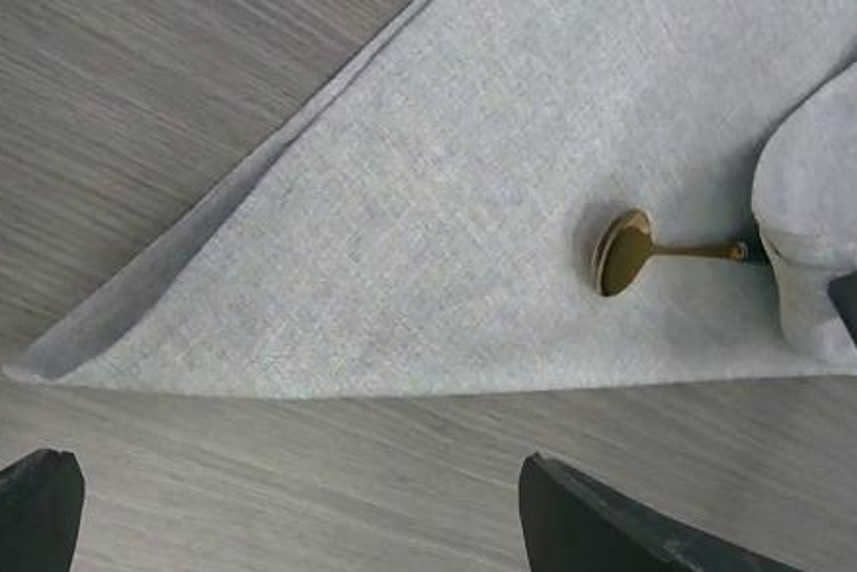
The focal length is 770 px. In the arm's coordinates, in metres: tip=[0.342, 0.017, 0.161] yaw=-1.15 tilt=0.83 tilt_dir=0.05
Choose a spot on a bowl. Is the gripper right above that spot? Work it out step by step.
Bowl: at (625, 252)
Where the gripper would land: (168, 393)
Error right in the image ≈ 0.212 m
Error up in the image ≈ 0.052 m
Image right, in the arm's axes = (cos(yaw), sin(yaw)) = (cos(-1.15), sin(-1.15)) = (0.408, -0.913)
Image up, in the arm's axes = (-sin(yaw), cos(yaw)) = (0.913, 0.408)
Move = error right · image right + error up · image up = 0.212 · (0.408, -0.913) + 0.052 · (0.913, 0.408) = (0.134, -0.172) m
Goal = tip + move = (0.342, 0.017) + (0.134, -0.172) = (0.476, -0.155) m
Distance to move = √(0.134² + (-0.172)²) = 0.218 m
Lined up (within 0.02 m)? 0.218 ≥ 0.02, so no
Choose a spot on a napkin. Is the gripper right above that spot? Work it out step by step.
Napkin: at (471, 239)
Where the gripper would land: (168, 393)
Error right in the image ≈ 0.135 m
Error up in the image ≈ 0.057 m
Image right, in the arm's axes = (cos(yaw), sin(yaw)) = (cos(-1.15), sin(-1.15)) = (0.408, -0.913)
Image up, in the arm's axes = (-sin(yaw), cos(yaw)) = (0.913, 0.408)
Move = error right · image right + error up · image up = 0.135 · (0.408, -0.913) + 0.057 · (0.913, 0.408) = (0.107, -0.100) m
Goal = tip + move = (0.342, 0.017) + (0.107, -0.100) = (0.449, -0.083) m
Distance to move = √(0.107² + (-0.100)²) = 0.146 m
Lined up (within 0.02 m)? 0.146 ≥ 0.02, so no
